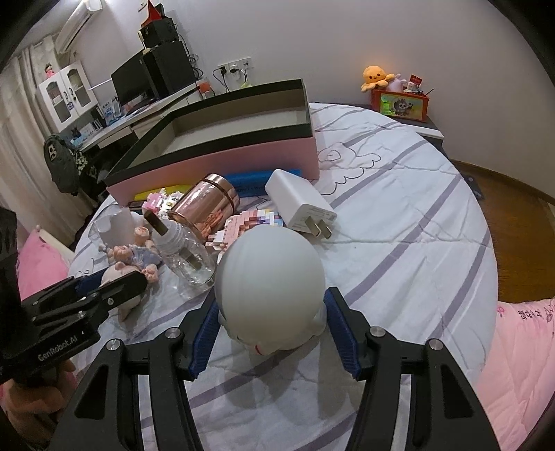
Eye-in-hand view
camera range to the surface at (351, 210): 17.1 centimeters
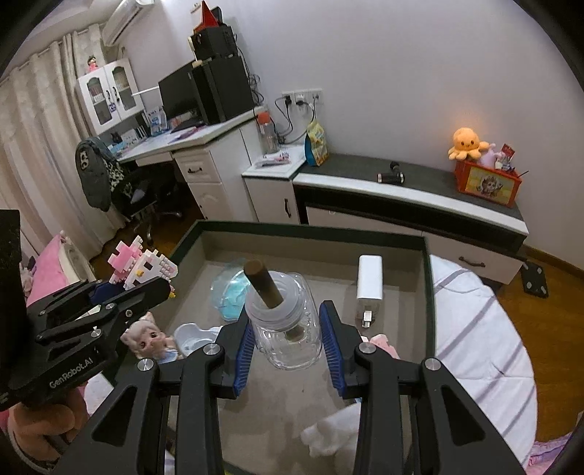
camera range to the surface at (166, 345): 18.6 centimeters
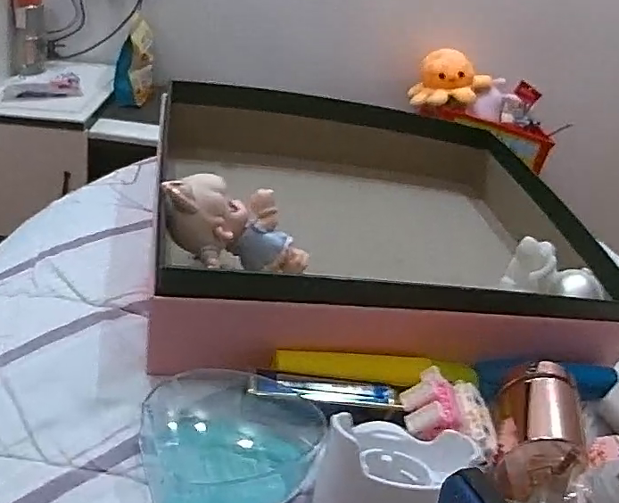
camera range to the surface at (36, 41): 124.7 centimeters
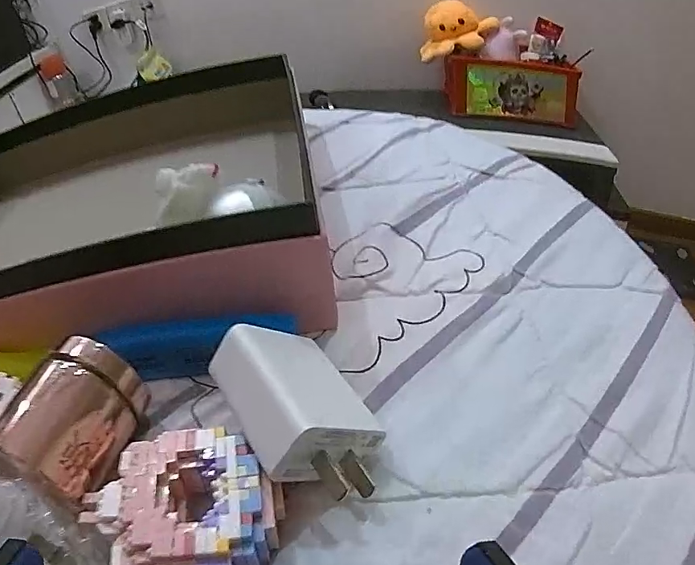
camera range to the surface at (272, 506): 13.3 centimeters
